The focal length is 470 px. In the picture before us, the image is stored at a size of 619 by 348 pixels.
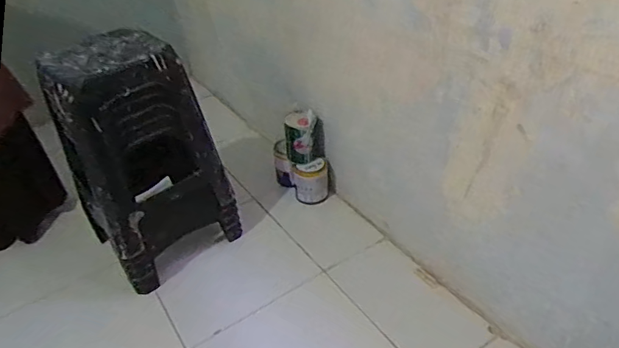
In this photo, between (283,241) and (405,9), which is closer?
(405,9)

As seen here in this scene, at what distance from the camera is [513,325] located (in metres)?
1.077

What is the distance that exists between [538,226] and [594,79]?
32.9 centimetres

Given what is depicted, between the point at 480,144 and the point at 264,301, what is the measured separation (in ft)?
2.235

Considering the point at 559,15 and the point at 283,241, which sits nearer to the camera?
the point at 559,15

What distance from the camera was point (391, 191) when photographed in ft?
4.319

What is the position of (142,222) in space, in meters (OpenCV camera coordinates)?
(-0.419, 0.122, 1.172)

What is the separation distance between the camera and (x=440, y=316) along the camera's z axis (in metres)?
1.225

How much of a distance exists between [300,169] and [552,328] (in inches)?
32.37

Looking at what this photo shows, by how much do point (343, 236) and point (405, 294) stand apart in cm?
24.4

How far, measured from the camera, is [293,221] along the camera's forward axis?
4.834ft

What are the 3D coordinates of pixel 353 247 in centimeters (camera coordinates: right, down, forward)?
(12.7, 21.4, 136.2)

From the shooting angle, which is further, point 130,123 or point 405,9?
point 130,123

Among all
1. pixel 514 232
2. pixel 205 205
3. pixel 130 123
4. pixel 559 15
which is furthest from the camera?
pixel 205 205

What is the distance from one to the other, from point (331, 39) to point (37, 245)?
1.144 m

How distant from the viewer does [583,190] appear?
79.3 cm

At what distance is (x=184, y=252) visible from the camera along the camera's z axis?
1323 millimetres

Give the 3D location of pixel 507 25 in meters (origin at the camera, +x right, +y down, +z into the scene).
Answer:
(0.326, -0.245, 0.769)

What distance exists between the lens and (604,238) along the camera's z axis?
0.810 metres

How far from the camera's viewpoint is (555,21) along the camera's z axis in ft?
2.292

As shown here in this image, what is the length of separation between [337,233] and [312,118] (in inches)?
14.11

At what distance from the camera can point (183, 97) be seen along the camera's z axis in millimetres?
1128

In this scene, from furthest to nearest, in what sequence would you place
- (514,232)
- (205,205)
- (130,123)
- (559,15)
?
1. (205,205)
2. (130,123)
3. (514,232)
4. (559,15)
